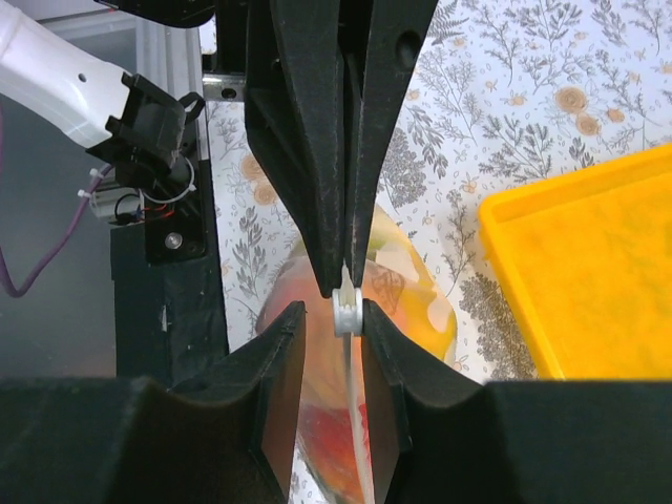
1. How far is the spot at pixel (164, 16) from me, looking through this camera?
21.2 centimeters or so.
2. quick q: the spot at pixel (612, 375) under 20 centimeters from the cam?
No.
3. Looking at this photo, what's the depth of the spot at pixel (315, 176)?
Somewhere near 12.6 centimeters.
